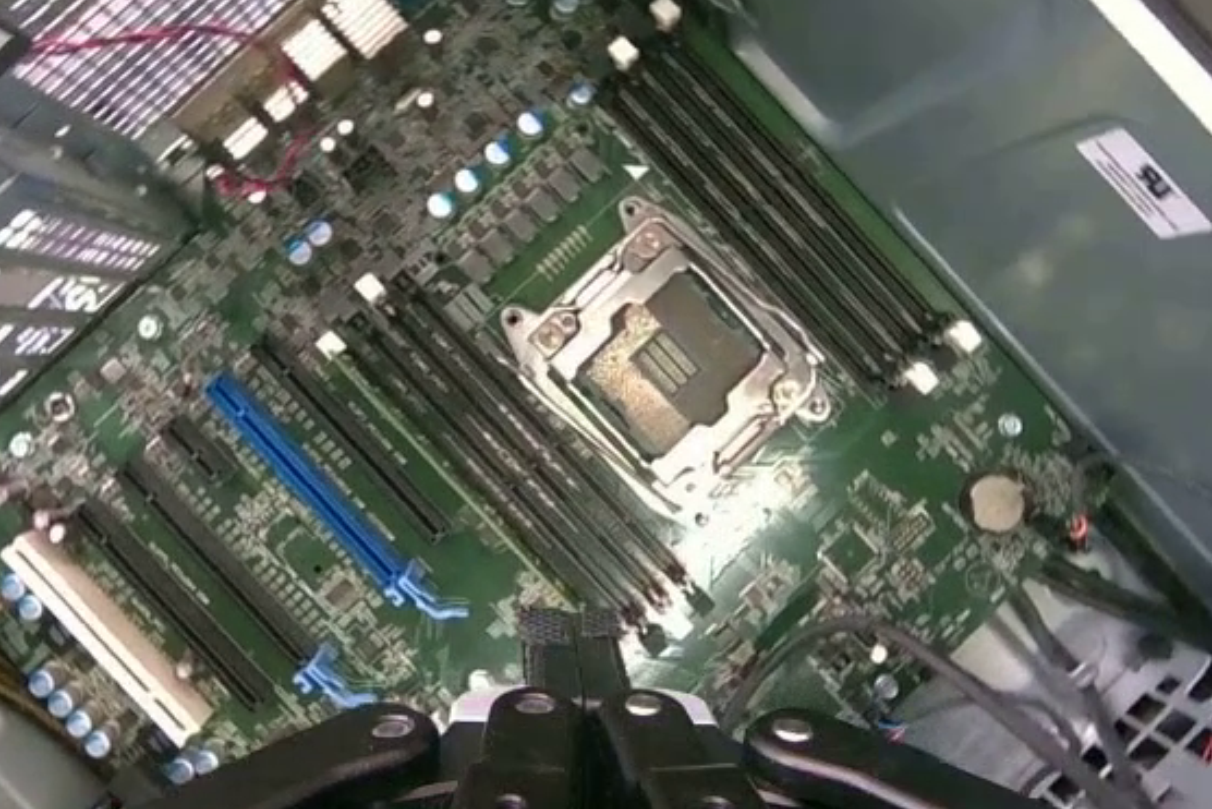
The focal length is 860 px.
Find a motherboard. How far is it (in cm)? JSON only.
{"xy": [561, 336], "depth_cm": 29.4}
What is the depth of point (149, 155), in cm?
27.2
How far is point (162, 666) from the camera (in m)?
0.29
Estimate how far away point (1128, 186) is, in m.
0.20
